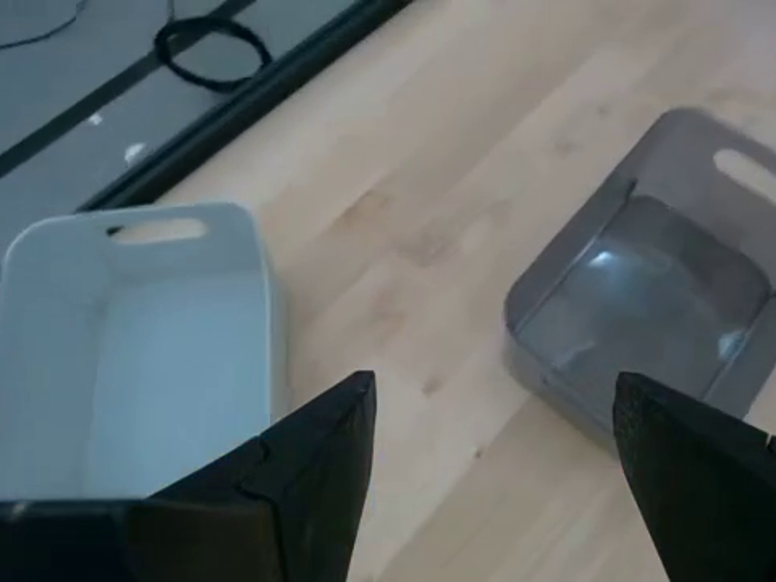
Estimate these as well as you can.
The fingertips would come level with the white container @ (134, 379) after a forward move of 8 inches.
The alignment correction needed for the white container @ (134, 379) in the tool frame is 8 inches left and 4 inches down.
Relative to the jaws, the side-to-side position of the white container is 8 inches left.
